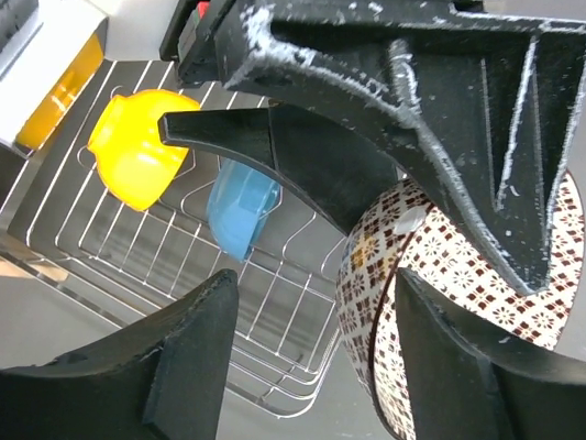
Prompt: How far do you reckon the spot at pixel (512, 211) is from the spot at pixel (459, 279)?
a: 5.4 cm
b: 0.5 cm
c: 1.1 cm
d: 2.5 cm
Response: a

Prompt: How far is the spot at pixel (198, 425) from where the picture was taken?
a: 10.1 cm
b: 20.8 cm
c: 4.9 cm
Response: a

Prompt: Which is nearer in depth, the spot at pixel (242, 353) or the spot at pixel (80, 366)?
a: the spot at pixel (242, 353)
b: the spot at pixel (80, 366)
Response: b

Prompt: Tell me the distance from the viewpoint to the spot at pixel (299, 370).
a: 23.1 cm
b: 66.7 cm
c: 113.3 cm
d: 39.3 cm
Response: d

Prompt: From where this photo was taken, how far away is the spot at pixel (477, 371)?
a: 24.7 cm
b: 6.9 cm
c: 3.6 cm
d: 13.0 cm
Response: b

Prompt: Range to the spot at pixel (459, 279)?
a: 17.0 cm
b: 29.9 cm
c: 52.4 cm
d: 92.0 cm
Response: a

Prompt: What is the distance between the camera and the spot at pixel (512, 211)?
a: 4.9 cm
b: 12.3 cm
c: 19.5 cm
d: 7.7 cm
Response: b

